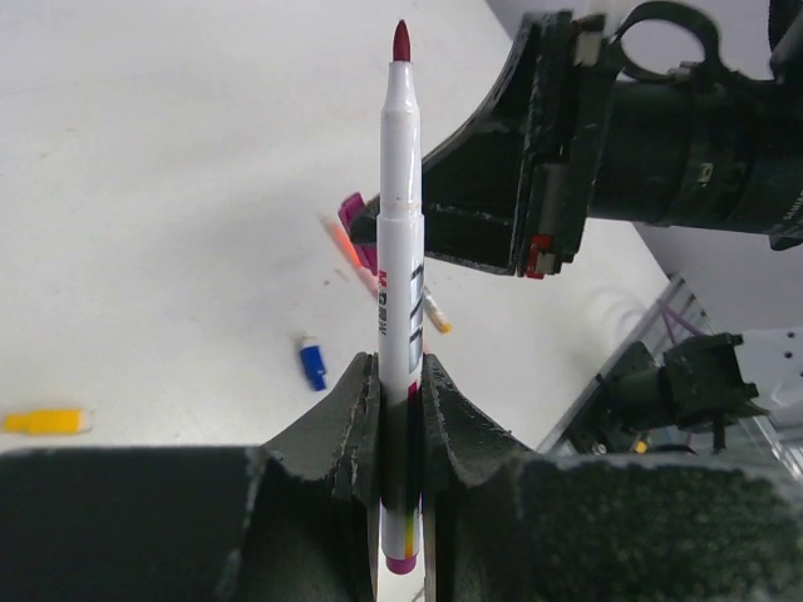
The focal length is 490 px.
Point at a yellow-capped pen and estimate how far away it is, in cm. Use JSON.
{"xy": [68, 420], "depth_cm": 27.2}
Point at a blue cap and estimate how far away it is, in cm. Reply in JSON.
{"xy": [310, 351], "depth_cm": 36.4}
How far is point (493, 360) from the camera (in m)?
0.475
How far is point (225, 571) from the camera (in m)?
0.029
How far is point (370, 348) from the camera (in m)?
0.406
